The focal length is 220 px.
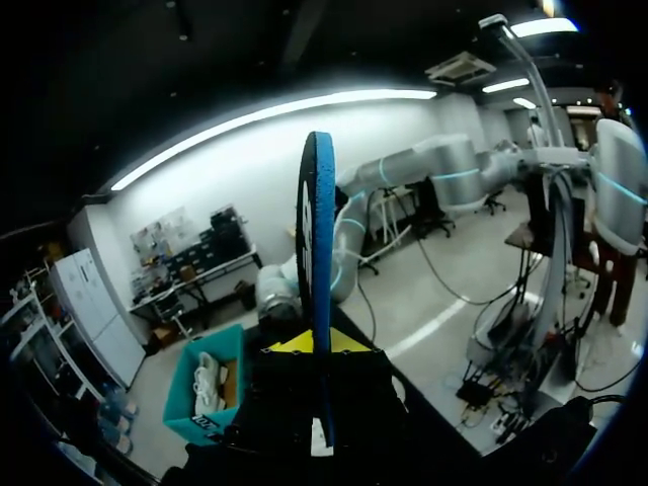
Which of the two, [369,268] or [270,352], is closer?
[270,352]

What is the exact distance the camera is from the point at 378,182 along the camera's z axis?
60.2 cm

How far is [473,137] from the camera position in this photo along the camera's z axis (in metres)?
3.295

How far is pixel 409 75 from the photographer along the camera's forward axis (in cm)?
282.2

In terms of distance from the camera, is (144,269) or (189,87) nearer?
(189,87)

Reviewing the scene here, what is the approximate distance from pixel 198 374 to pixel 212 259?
2256 millimetres

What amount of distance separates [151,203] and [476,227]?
503.7 cm

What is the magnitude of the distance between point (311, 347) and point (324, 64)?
3.713 meters

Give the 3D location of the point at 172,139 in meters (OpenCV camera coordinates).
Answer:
(-1.984, -1.424, 1.996)

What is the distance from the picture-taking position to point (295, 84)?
242.6 centimetres

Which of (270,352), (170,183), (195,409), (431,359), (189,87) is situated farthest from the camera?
(170,183)

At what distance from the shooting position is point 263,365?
7.6 centimetres

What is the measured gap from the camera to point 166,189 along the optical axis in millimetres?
2439

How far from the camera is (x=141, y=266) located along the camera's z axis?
8.127 ft

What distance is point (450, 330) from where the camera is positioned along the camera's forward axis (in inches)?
53.54

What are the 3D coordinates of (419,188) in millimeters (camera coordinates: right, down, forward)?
(1419, -889, 2894)

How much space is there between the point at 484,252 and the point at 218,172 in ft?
12.116

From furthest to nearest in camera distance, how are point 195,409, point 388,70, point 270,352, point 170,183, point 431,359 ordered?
point 388,70
point 170,183
point 431,359
point 195,409
point 270,352

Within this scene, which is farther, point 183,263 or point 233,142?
point 233,142

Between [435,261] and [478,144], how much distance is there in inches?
130.02

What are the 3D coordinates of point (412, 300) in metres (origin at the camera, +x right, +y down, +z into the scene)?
(0.844, 0.499, 1.895)

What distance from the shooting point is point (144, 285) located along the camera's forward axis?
2.408 metres

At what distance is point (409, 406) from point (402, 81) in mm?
4404
